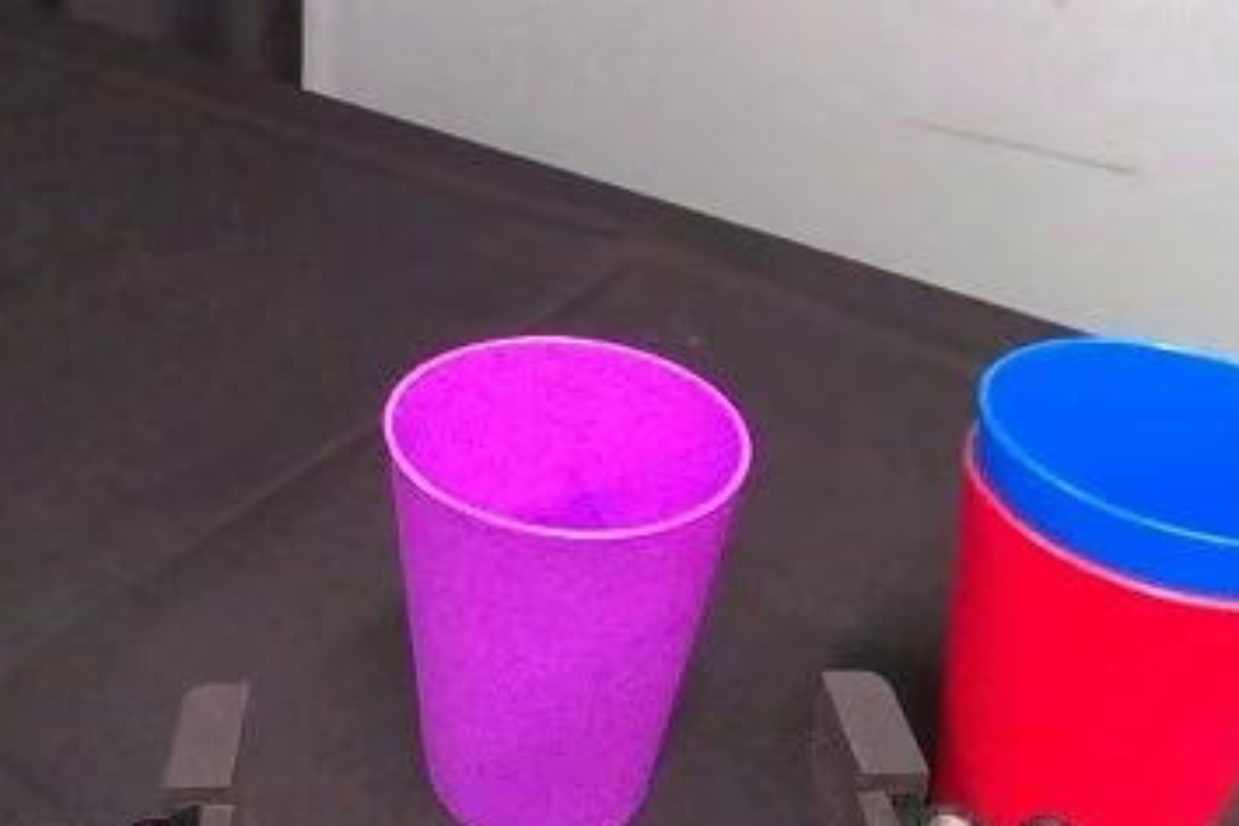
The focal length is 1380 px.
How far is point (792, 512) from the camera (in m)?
0.359
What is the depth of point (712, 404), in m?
0.252
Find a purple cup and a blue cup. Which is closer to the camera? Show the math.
Purple cup: pixel (565, 579), depth: about 21.8 cm
Blue cup: pixel (1188, 463), depth: about 25.5 cm
Comparison: 21.8 < 25.5
Closer to the camera: purple cup
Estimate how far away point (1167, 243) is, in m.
0.703
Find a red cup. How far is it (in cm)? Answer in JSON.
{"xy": [1118, 698], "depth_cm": 21.7}
